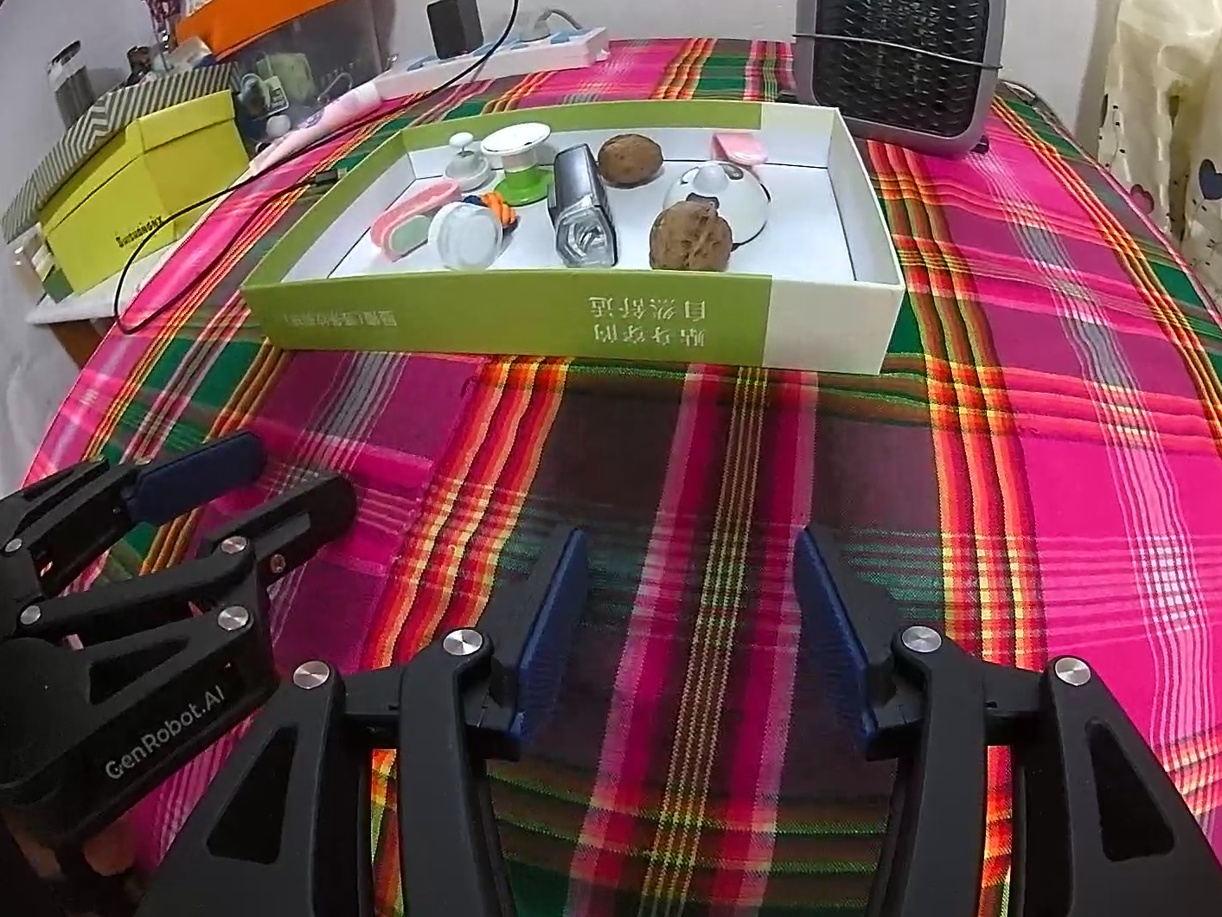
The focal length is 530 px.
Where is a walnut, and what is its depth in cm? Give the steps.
Location: (691, 236)
Endpoints: (650, 233), (731, 233)
Size in pixels = 731 - 650 = 81 px
Actual size ~ 2.7 cm
Depth = focal length * actual size / size in pixels = 530 * 2.7 / 81 = 17.7 cm
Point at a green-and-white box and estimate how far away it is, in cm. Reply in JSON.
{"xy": [811, 294], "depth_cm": 13.8}
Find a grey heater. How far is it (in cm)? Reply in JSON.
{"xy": [903, 17], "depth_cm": 20.7}
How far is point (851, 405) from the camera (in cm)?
15.3
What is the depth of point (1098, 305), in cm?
18.2
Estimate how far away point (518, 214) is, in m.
0.227
